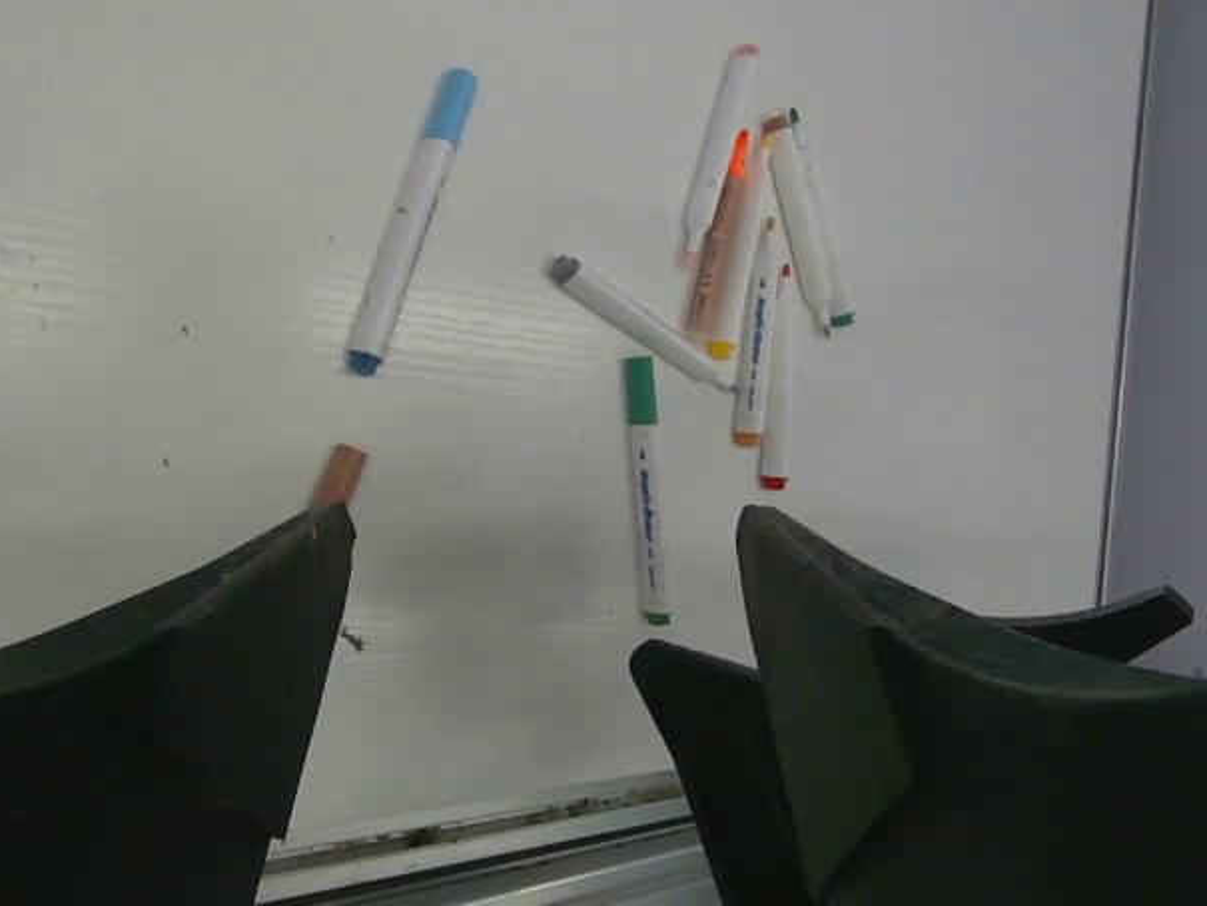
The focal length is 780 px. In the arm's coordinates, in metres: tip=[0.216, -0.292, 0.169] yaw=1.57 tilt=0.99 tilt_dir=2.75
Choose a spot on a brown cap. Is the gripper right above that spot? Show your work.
Brown cap: pixel (344, 467)
Spot straight below the gripper: (345, 479)
Offset right in the image ≈ 0.000 m
Offset up in the image ≈ 0.004 m
Image right, in the arm's axes = (cos(yaw), sin(yaw)) = (cos(1.57), sin(1.57)) = (0.001, 1.000)
Image up, in the arm's axes = (-sin(yaw), cos(yaw)) = (-1.000, 0.001)
Move = offset right · image right + offset up · image up = 0.000 · (0.001, 1.000) + 0.004 · (-1.000, 0.001) = (-0.004, 0.000) m
Goal = tip + move = (0.216, -0.292) + (-0.004, 0.000) = (0.212, -0.292) m
Length of the move = √((-0.004)² + 0.000²) = 0.004 m
Lined up (within 0.02 m)? 0.004 < 0.02, so yes
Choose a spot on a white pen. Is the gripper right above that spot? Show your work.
White pen: pixel (423, 178)
Spot straight below the gripper: (345, 479)
Offset right in the image ≈ 0.029 m
Offset up in the image ≈ 0.112 m
Image right, in the arm's axes = (cos(yaw), sin(yaw)) = (cos(1.57), sin(1.57)) = (0.001, 1.000)
Image up, in the arm's axes = (-sin(yaw), cos(yaw)) = (-1.000, 0.001)
Move = offset right · image right + offset up · image up = 0.029 · (0.001, 1.000) + 0.112 · (-1.000, 0.001) = (-0.112, 0.029) m
Goal = tip + move = (0.216, -0.292) + (-0.112, 0.029) = (0.104, -0.263) m
Length of the move = √((-0.112)² + 0.029²) = 0.116 m
Lined up (within 0.02 m)? 0.116 ≥ 0.02, so no
